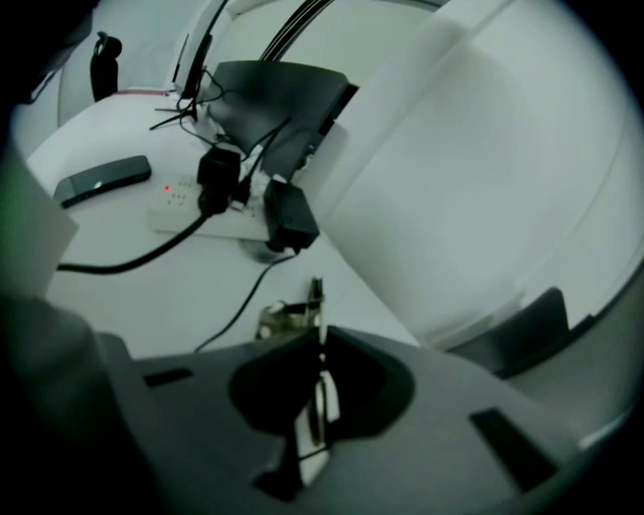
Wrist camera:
point (231, 307) camera distance: 13cm
camera depth of point (391, 139): 24cm
less depth (point (340, 233) vs point (228, 322)): point (228, 322)
depth to point (368, 191): 30cm
depth reading for point (383, 199): 29cm
dist point (231, 307) to point (340, 233): 29cm
depth of point (327, 214): 36cm
real distance point (391, 139) to point (327, 214): 22cm
